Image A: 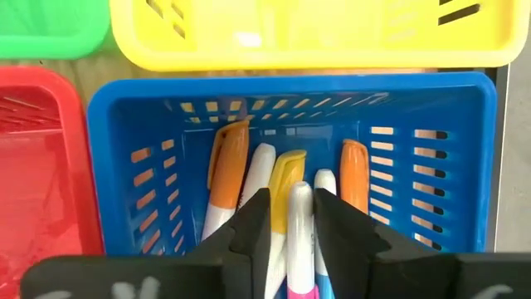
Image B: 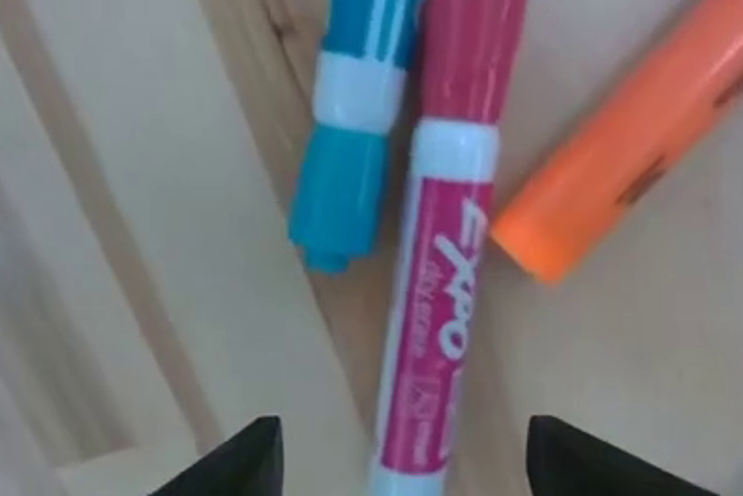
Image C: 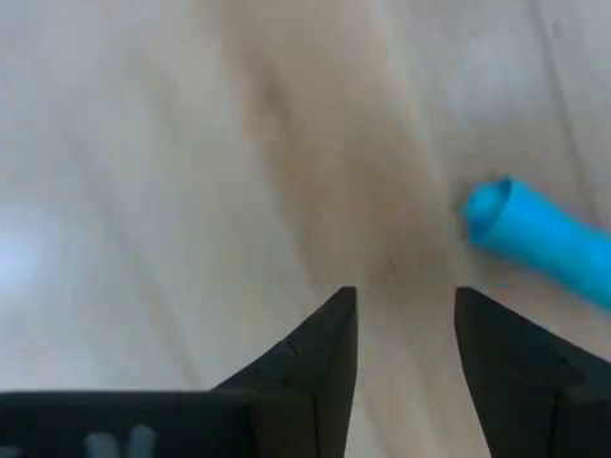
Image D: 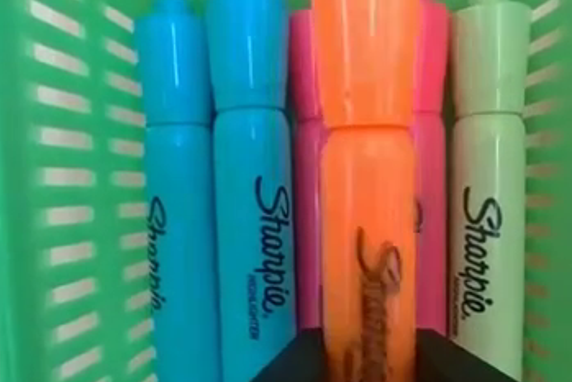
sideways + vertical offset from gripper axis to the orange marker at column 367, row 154 left 3 mm; up 41 mm
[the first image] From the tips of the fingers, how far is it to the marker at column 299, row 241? roughly 18 mm
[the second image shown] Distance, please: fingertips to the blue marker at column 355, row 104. roughly 60 mm
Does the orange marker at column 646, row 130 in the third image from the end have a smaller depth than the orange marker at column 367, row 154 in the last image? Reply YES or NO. NO
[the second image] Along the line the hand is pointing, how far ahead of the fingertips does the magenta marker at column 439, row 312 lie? roughly 18 mm
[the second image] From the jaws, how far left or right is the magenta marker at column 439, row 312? right 8 mm
